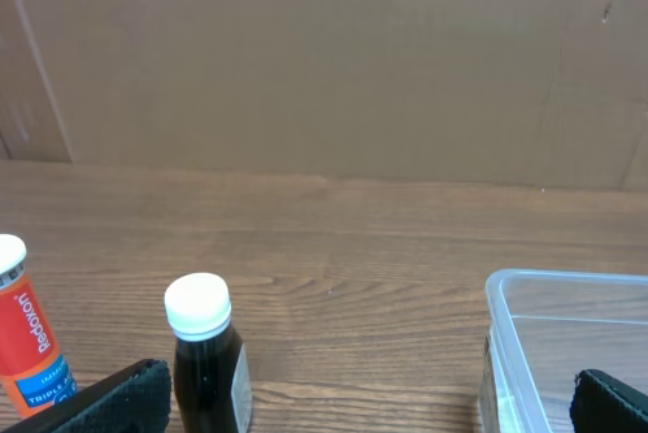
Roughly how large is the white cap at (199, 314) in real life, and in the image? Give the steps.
Actual size: about 3.4 cm
Edges: (192, 273), (204, 338)
Size in pixels = sqrt((204 - 192)^2 + (338 - 273)^2) = 66 px
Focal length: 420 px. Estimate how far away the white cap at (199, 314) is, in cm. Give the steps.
Distance from the camera = focal length * actual size / size in pixels = 420 * 3.4 / 66 = 21.6 cm
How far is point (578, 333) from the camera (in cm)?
27.0
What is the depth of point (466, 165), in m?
0.614
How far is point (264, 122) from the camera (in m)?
0.587
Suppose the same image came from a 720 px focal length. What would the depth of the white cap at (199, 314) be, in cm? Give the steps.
Distance from the camera = focal length * actual size / size in pixels = 720 * 3.4 / 66 = 37.1 cm
